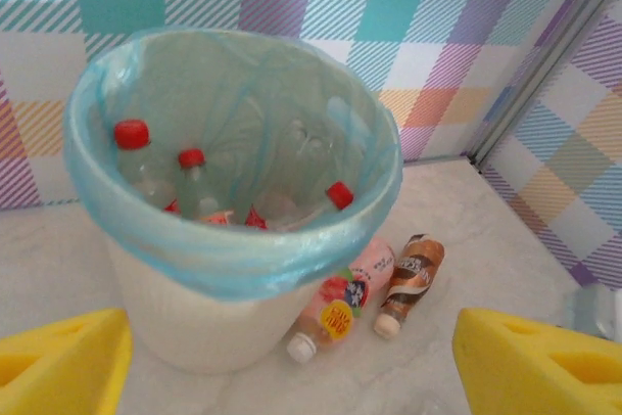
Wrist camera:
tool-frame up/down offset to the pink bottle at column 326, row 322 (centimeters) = down by 29
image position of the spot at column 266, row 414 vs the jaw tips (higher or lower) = lower
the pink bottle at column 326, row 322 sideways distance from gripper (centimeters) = right by 4
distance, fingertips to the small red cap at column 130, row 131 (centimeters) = 32
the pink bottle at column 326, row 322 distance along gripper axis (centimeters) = 28
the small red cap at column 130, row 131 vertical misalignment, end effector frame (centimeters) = down by 5
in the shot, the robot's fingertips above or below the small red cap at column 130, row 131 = below
